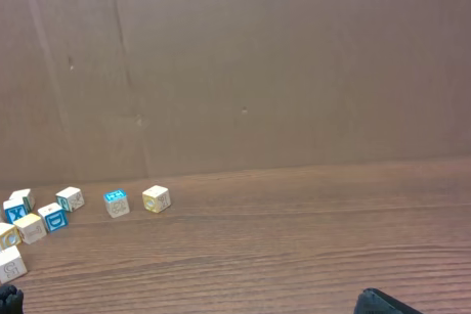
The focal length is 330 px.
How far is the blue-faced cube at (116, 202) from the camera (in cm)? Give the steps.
Physical span ≈ 4.0 cm
Endpoints: (113, 191), (120, 216)
Span in pixels = √((120 − 113)² + (216 − 191)²) = 26 px
Depth = focal length × physical span / span in pixels = 330 × 4.0 / 26 = 50.8 cm
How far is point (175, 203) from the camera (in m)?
0.54
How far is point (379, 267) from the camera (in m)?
0.36
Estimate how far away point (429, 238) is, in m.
0.39
